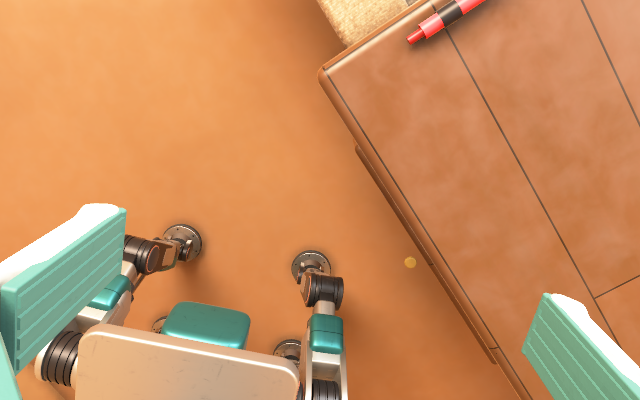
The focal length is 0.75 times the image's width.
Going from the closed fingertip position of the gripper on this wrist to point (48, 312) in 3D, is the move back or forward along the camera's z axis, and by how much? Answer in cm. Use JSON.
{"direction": "back", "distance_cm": 4.6}

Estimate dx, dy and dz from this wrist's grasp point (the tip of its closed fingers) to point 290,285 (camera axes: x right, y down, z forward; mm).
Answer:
(-79, 189, 1065)

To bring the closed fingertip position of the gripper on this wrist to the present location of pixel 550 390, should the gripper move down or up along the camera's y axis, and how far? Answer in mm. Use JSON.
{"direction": "down", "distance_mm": 32}

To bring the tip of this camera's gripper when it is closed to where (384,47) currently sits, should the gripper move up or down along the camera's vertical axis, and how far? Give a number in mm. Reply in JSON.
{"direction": "up", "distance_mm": 204}

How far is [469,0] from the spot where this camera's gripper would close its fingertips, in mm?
459

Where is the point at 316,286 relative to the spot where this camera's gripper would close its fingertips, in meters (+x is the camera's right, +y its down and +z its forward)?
(-0.011, 0.134, 0.743)

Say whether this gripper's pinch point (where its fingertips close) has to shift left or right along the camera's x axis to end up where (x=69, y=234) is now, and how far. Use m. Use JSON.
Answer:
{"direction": "left", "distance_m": 0.074}

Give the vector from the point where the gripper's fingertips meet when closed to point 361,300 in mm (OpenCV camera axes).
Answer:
(102, 229, 1072)

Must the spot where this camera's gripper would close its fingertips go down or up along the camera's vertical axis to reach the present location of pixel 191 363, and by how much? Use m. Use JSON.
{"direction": "down", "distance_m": 0.192}

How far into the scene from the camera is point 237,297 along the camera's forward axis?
4.098 ft

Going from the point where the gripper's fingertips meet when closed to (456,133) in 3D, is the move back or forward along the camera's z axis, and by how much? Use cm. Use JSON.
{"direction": "forward", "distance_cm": 41.7}

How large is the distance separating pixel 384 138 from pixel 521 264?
24.9cm

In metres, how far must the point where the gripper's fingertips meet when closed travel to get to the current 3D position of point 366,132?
0.437

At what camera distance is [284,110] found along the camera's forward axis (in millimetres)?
1101

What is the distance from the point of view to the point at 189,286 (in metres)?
1.243

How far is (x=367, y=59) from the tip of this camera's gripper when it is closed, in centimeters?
44.1

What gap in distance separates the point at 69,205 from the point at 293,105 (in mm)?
602

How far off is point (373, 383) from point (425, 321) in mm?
232

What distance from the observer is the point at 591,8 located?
54.2cm

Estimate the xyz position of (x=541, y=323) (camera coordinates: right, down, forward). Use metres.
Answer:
(0.075, 0.042, 0.165)
